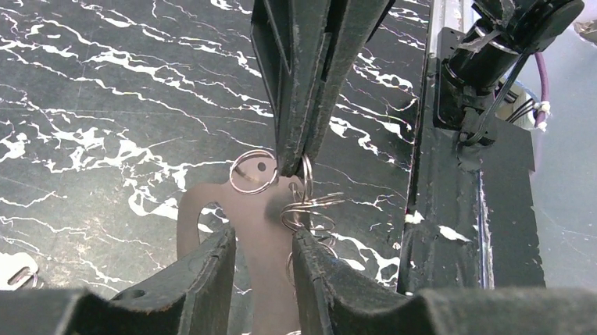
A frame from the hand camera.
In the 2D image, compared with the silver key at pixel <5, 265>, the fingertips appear higher.
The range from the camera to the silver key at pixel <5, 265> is 22 centimetres.
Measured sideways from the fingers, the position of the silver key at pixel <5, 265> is 17 centimetres to the left.
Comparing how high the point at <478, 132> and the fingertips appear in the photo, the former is higher.
